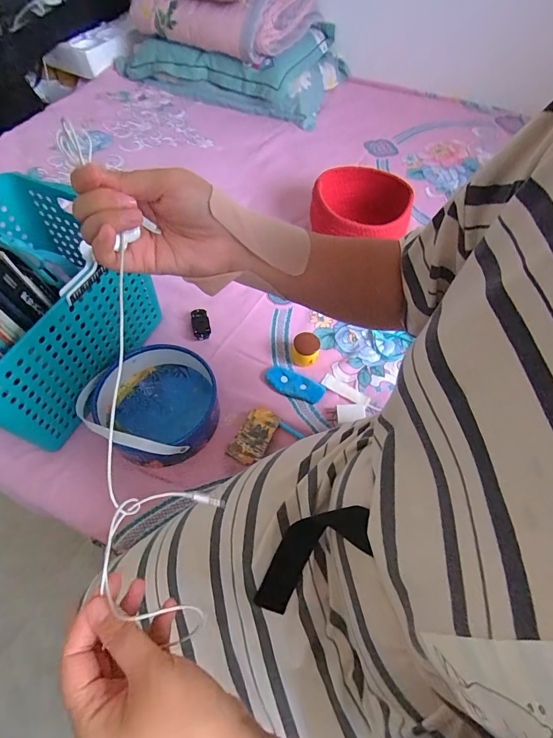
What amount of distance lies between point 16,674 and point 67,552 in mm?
266

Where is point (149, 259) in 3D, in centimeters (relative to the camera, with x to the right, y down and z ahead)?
(-10.0, -8.7, 29.9)

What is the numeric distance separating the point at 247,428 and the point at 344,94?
1.17m

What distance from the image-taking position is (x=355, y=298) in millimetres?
372

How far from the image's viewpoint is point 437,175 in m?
0.98

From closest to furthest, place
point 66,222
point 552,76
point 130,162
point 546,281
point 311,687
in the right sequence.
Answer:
point 546,281 < point 311,687 < point 66,222 < point 130,162 < point 552,76

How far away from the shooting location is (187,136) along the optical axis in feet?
3.48

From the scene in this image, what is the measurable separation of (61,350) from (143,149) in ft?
2.56

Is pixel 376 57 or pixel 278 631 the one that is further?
pixel 376 57

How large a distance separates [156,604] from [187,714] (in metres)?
0.23

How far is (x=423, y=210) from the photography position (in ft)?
3.08

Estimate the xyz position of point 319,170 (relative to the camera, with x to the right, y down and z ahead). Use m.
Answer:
(0.115, -0.528, 1.007)

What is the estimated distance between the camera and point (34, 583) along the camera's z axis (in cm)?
99.1

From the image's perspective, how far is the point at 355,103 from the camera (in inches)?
46.15

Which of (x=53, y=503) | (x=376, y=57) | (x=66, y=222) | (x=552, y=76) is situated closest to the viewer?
(x=53, y=503)

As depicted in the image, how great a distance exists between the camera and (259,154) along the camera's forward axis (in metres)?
1.01

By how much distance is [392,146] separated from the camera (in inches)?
41.23

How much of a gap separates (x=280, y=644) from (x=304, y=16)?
4.836 feet

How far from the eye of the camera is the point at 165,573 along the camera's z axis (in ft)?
1.40

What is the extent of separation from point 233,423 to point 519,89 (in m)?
1.85

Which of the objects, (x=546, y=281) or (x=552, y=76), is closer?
(x=546, y=281)

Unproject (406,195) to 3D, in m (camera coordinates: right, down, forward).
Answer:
(0.263, -0.350, 0.765)

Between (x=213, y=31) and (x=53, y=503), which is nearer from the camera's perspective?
(x=53, y=503)
